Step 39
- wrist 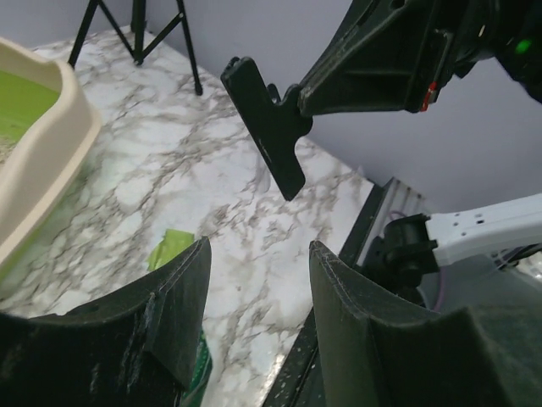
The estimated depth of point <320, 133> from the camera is 80.3 cm.
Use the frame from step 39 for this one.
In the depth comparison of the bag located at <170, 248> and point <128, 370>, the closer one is point <128, 370>.
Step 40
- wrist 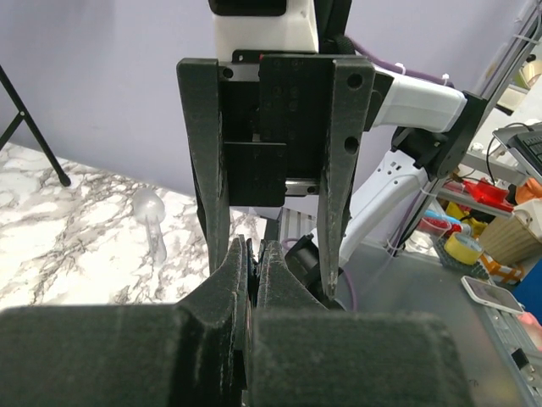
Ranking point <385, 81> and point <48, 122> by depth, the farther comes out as point <48, 122>.
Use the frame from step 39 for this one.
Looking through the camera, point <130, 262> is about 45.1 cm away.
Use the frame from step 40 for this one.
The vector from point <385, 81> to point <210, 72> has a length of 20.0 cm.
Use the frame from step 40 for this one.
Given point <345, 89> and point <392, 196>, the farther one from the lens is point <392, 196>.
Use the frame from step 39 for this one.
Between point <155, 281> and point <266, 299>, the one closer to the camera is point <155, 281>.
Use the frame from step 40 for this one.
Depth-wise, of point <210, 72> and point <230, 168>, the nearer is point <210, 72>.
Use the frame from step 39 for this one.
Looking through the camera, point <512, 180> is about 66.2 cm away.
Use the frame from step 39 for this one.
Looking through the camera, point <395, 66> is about 21.1 cm away.
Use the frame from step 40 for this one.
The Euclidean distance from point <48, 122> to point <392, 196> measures 78.0 cm.
